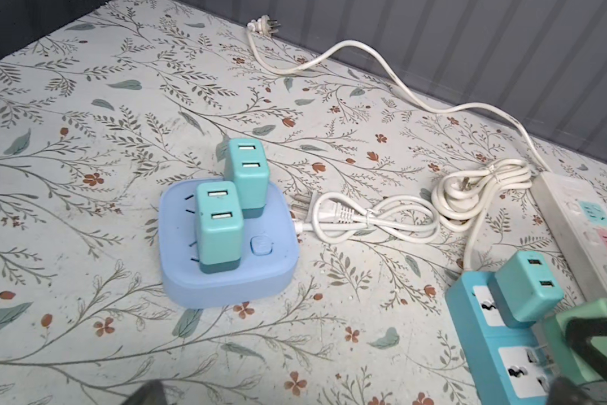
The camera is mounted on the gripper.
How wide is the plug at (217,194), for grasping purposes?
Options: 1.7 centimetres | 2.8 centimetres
2.8 centimetres
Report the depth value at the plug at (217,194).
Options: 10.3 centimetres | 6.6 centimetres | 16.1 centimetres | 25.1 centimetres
25.1 centimetres
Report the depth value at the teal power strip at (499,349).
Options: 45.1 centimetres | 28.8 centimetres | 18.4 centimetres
28.8 centimetres
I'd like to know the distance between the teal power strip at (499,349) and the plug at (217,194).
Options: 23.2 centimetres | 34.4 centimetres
23.2 centimetres
